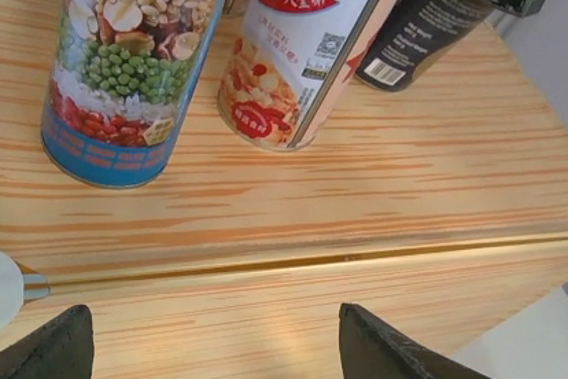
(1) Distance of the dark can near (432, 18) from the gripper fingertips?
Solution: Roughly 10.1 inches.
